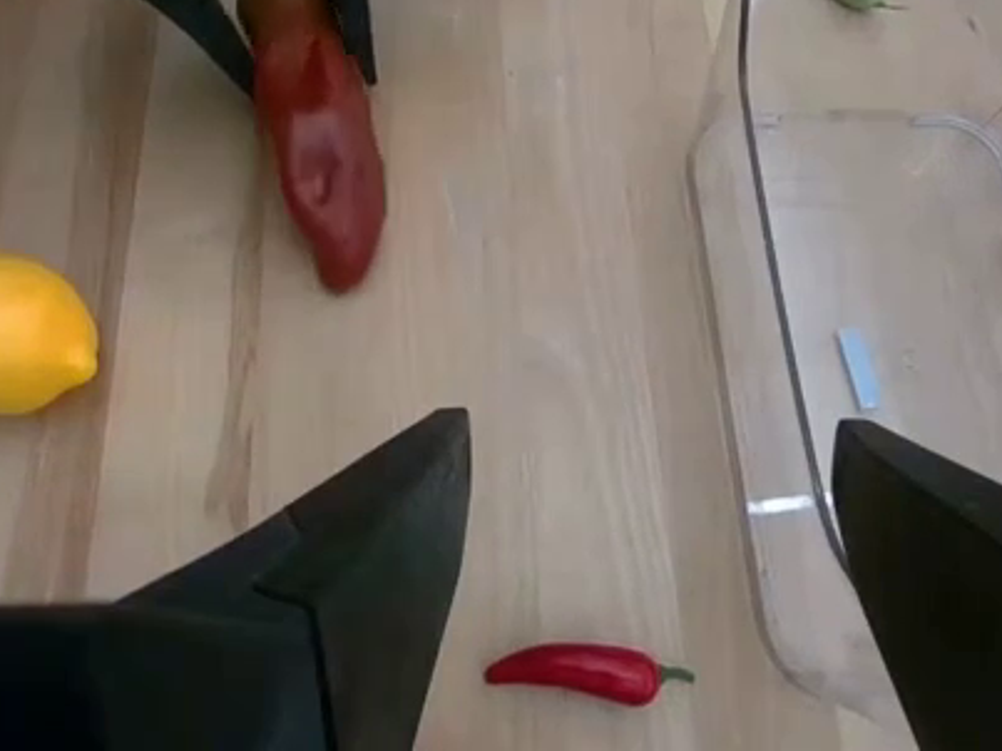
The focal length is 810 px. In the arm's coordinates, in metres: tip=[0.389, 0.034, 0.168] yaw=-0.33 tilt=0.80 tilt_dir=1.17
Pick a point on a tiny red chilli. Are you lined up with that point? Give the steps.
Tiny red chilli: at (578, 670)
Where the gripper would land if lowered straight down: (580, 586)
Offset right in the picture ≈ 0.000 m
Offset up in the picture ≈ -0.027 m
Picture right, in the arm's axes = (cos(yaw), sin(yaw)) = (cos(-0.33), sin(-0.33)) = (0.946, -0.324)
Picture up, in the arm's axes = (-sin(yaw), cos(yaw)) = (0.324, 0.946)
Move = offset right * picture right + offset up * picture up = 0.000 * (0.946, -0.324) + (-0.027) * (0.324, 0.946) = (-0.009, -0.026) m
Target = tip + move = (0.389, 0.034) + (-0.009, -0.026) = (0.380, 0.008) m
Distance to move = sqrt((-0.009)^2 + (-0.026)^2) = 0.028 m
Lined up (within 0.02 m)? 0.028 >= 0.02, so no
